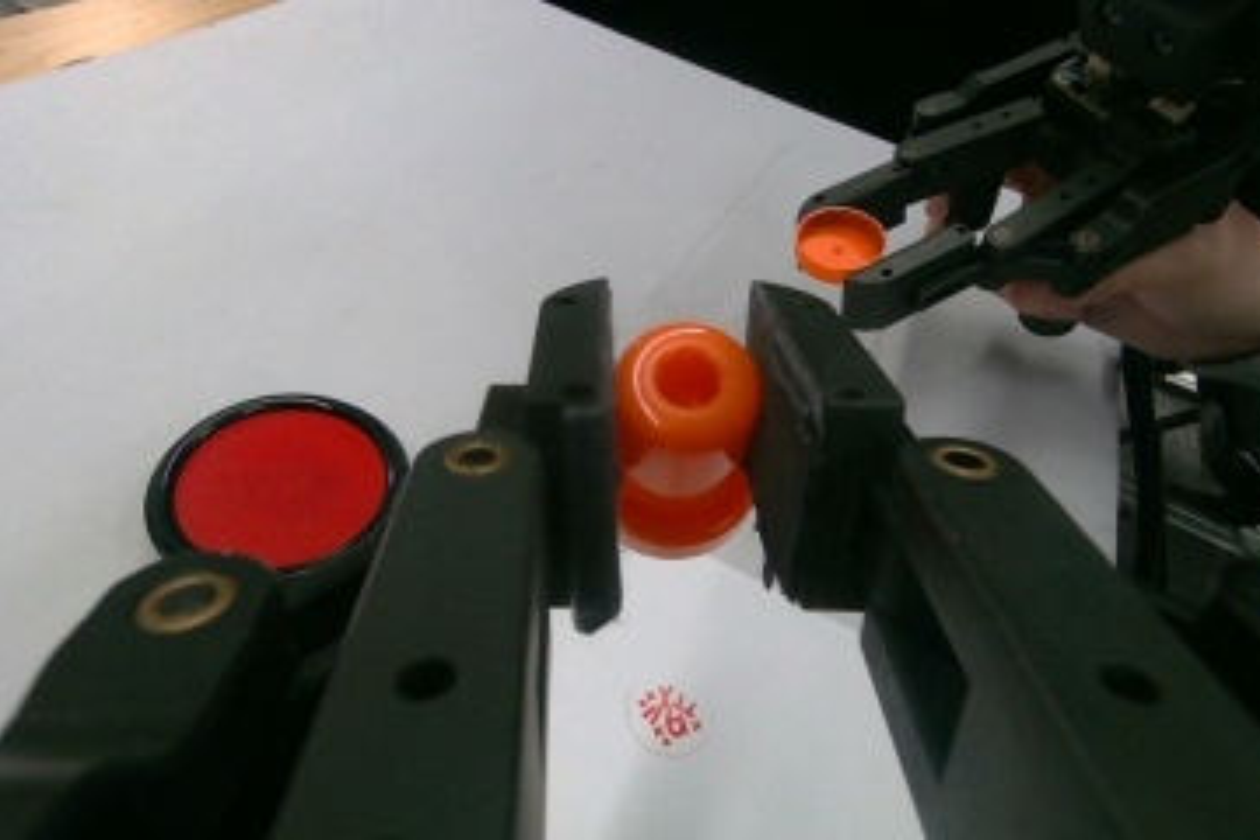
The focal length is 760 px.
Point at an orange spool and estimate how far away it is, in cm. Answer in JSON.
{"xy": [684, 369], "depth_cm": 10.0}
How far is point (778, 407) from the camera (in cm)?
9.3
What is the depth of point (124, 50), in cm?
37.2
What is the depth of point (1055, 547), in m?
0.06
